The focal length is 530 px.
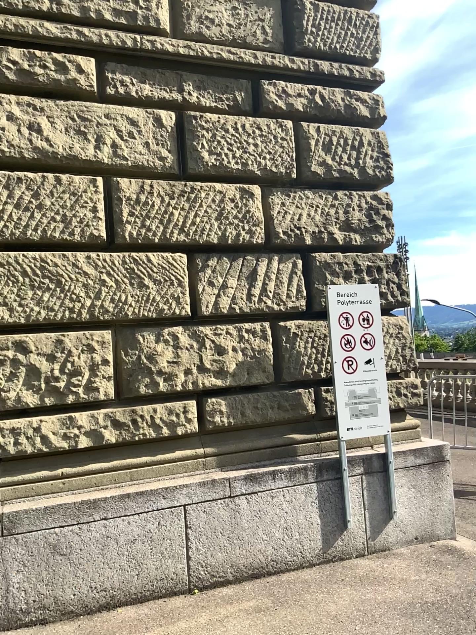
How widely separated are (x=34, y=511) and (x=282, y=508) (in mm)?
1567

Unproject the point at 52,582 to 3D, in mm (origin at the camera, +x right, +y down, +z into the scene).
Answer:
(-1056, 1554, 3021)

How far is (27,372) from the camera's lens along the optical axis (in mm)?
3193

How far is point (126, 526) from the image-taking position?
10.5ft

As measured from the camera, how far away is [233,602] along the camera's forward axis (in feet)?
10.1

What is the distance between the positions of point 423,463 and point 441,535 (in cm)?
54

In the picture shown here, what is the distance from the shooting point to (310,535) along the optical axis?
3580 mm

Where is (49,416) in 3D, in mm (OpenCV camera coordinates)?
(-1144, 648, 3230)

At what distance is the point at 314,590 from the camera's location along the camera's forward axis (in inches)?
126

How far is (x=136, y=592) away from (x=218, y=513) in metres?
0.66

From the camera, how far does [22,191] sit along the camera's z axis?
331 centimetres

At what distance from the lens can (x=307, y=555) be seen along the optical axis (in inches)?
140

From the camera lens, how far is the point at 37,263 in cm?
328

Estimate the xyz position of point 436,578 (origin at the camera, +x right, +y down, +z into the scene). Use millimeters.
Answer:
(1258, 1686, 3338)

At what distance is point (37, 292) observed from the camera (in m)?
3.27
